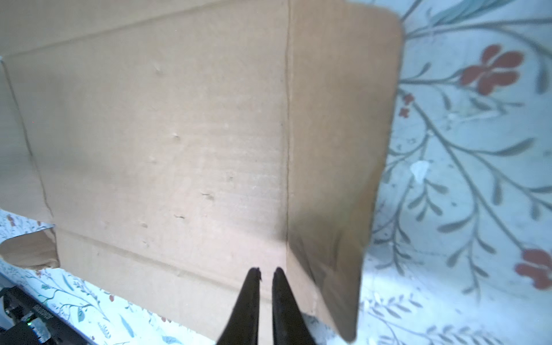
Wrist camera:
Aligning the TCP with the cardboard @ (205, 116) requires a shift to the left.
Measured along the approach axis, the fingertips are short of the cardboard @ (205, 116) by 4.9cm.
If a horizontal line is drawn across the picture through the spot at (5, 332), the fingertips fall above it.
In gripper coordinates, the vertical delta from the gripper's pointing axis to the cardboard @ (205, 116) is 6.2cm up.
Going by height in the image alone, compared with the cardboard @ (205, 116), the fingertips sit lower.
